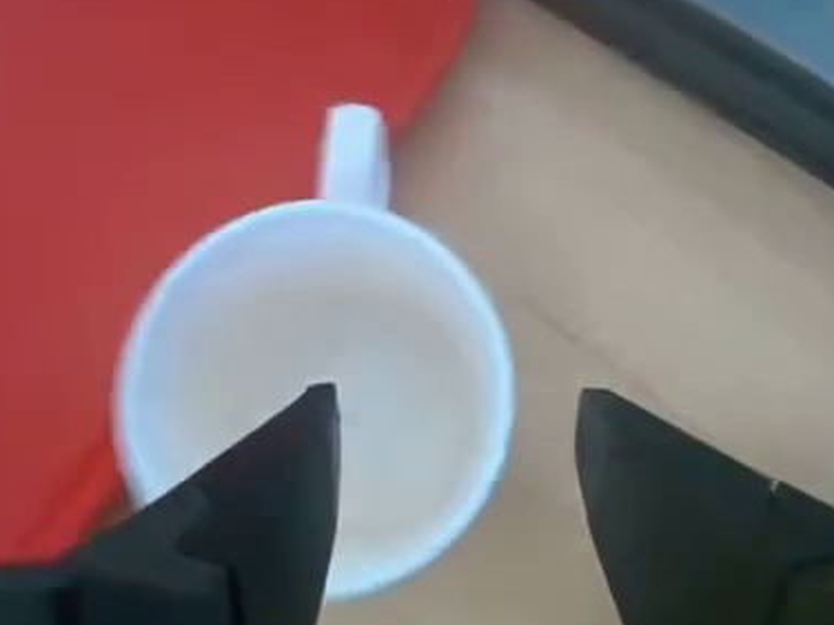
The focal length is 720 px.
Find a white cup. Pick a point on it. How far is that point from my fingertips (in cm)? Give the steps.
Where the fingertips would meet: pixel (460, 433), depth ≈ 10.9 cm
White cup: pixel (316, 293), depth ≈ 16.9 cm
Ahead = object depth - fingertip depth = 16.9 - 10.9 = 6.0 cm
Right of the fingertips ≈ -2.8 cm
Down from the fingertips ≈ -2.2 cm
Distance = sqrt(ahead^2 + right^2 + down^2) = sqrt(6.0^2 + (-2.8)^2 + (-2.2)^2) = 7.0 cm
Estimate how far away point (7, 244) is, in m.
0.267
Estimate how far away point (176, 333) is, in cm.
16.4
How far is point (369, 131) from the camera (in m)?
0.181
